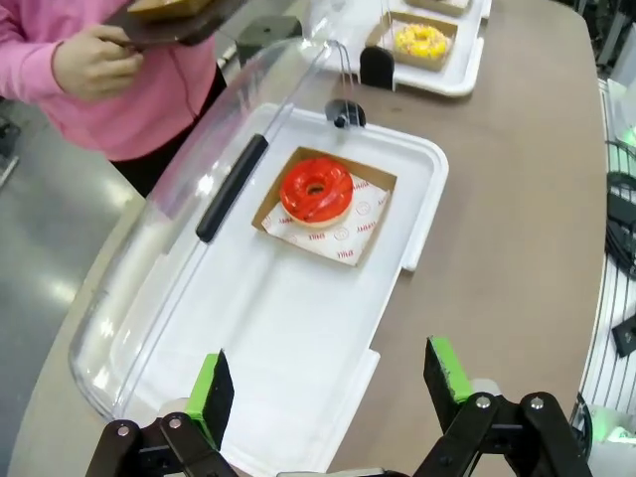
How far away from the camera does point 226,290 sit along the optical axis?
1.430 ft

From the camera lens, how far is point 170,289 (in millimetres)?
246

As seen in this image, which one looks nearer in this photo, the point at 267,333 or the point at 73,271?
the point at 267,333

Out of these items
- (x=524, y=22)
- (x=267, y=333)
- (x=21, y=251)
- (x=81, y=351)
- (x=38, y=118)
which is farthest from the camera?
(x=38, y=118)

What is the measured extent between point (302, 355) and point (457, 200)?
27.6cm

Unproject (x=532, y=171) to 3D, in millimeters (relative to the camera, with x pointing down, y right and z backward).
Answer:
(-103, 309, -446)

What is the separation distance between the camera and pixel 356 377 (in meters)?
0.36

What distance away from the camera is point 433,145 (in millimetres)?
450

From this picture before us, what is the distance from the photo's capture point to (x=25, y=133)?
230.3cm

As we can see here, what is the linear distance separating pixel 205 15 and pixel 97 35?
0.13m

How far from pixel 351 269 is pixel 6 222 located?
2766 mm

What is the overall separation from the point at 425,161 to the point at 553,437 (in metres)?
0.43

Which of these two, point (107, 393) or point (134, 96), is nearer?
point (107, 393)

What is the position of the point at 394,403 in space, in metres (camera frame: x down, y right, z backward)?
(0.176, 0.084, -0.360)

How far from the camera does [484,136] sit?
0.48 metres

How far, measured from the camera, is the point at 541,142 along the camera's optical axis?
0.46m

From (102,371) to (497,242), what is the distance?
0.45 meters

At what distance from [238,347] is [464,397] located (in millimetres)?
344

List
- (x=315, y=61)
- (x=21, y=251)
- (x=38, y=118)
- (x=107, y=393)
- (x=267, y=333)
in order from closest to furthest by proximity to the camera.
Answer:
(x=107, y=393) < (x=315, y=61) < (x=267, y=333) < (x=21, y=251) < (x=38, y=118)

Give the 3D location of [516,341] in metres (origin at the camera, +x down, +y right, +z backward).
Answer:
(0.115, 0.232, -0.364)

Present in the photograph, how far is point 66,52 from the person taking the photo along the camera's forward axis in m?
0.30

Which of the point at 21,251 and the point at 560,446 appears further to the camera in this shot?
the point at 21,251

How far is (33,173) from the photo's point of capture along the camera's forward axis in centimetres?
205.3
